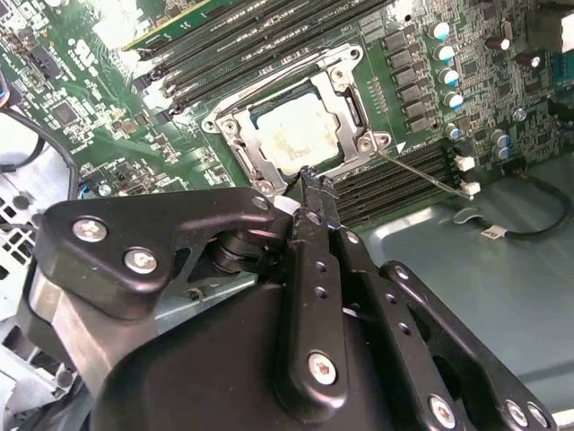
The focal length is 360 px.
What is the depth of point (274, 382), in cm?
6.2
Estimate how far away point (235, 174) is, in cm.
23.6
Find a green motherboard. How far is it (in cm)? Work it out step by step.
Position in the image: (124, 78)
Opposite edges: (25, 113), (548, 113)
Size in pixels = 548 - 25 = 523 px
Physical size ≈ 31.9 cm
Depth = focal length · physical size / size in pixels = 360 · 31.9 / 523 = 22.0 cm
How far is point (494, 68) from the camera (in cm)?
20.3
